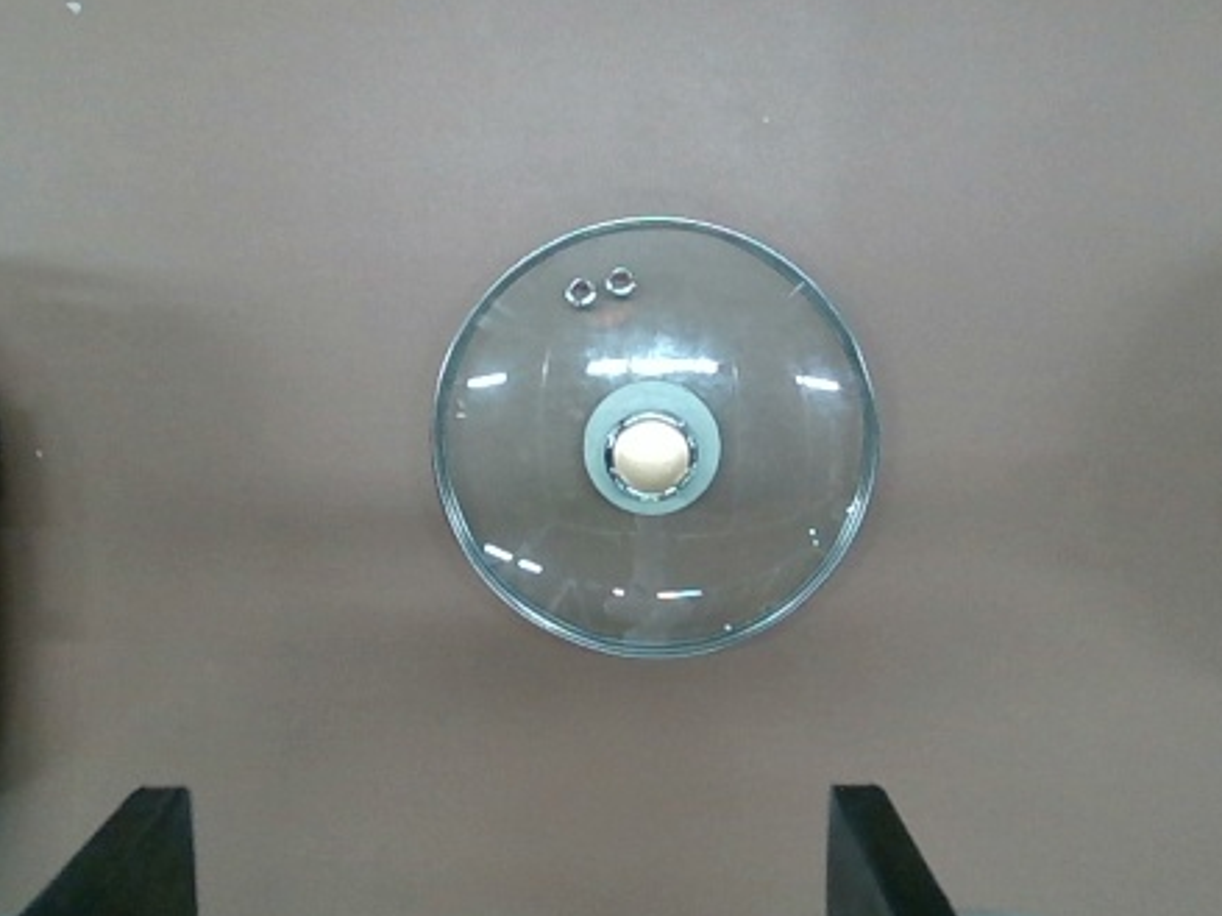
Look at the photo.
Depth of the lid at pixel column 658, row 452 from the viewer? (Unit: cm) 55.9
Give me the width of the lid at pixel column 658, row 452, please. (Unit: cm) 23.8
